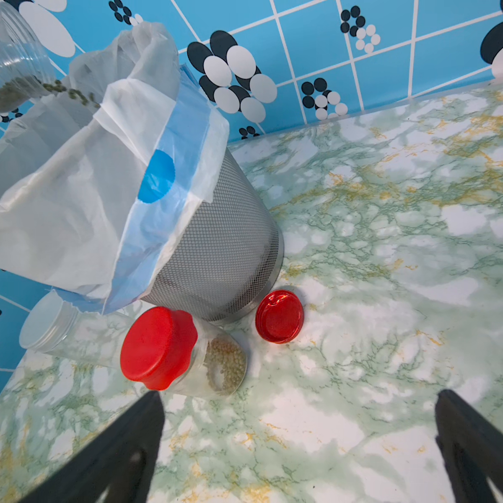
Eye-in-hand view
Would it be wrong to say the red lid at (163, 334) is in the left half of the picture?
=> no
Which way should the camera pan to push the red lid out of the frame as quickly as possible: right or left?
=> right
